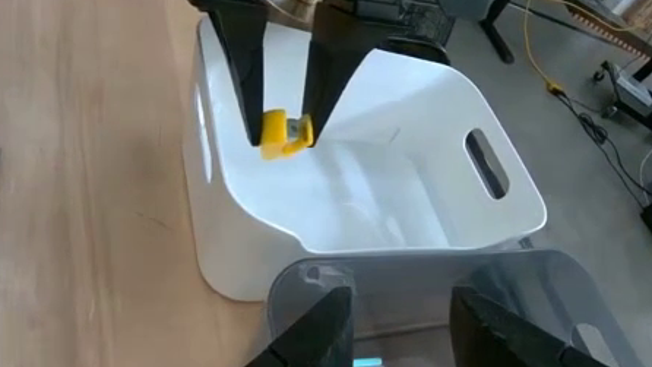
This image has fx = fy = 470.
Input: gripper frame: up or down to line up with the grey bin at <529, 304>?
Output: down
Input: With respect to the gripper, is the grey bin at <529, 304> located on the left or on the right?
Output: right
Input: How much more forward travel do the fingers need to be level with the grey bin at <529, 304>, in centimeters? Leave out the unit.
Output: 16.2
